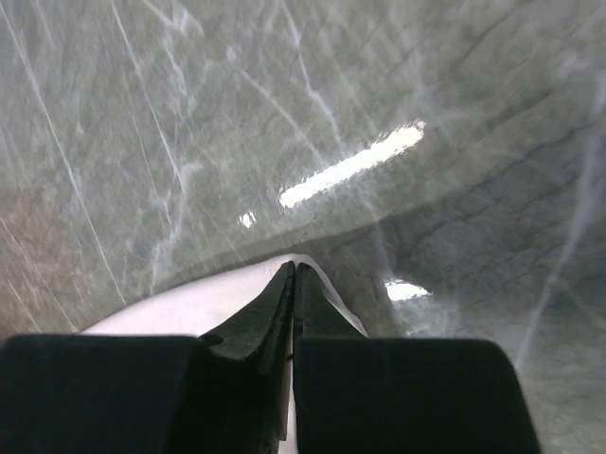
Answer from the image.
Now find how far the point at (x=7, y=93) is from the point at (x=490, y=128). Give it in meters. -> Roughly 0.327 meters in a straight line.
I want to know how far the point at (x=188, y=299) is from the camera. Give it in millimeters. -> About 220 millimeters.
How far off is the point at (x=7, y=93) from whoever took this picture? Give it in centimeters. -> Approximately 27.0 centimeters.
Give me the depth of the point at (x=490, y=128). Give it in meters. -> The point at (x=490, y=128) sits about 0.108 meters away.
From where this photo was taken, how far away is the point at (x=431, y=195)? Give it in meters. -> About 0.125 meters from the camera.
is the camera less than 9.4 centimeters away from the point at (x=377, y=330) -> nope
